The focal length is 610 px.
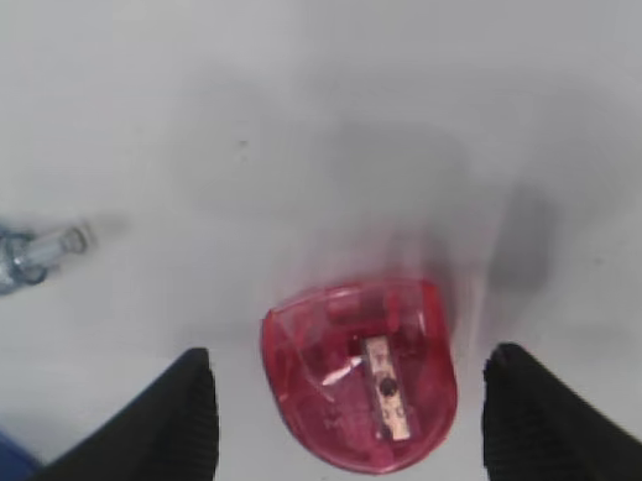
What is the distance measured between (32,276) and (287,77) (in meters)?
0.064

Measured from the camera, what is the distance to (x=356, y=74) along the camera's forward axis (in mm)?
106

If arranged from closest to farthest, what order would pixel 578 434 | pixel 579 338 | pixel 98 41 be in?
pixel 578 434 < pixel 98 41 < pixel 579 338

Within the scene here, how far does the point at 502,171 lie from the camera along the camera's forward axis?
113 mm

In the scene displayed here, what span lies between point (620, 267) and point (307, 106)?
0.071 m

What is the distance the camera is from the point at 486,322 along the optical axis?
12.9 cm

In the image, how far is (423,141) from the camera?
0.111 metres

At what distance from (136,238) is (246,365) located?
0.038 meters

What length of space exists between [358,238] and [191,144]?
3.7 centimetres

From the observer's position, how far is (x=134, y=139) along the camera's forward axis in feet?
0.378

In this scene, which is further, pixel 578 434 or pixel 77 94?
pixel 77 94

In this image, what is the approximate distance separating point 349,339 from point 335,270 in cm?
1.5

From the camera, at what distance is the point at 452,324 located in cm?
13.0

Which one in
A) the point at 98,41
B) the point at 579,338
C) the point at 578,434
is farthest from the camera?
the point at 579,338

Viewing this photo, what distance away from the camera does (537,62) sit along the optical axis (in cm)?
10.3

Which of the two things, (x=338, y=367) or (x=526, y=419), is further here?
(x=338, y=367)

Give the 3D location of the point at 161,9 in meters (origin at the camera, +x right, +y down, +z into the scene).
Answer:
(-0.027, -0.039, 0.104)

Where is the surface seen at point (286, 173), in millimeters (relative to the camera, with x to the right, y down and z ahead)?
(-7, -13, 116)

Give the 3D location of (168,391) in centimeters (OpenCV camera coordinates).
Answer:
(-2.4, 2.4, 9.8)

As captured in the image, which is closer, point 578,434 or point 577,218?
point 578,434

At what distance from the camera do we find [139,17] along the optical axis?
10.5cm

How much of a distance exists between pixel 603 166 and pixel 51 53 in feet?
0.332

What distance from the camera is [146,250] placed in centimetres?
12.6
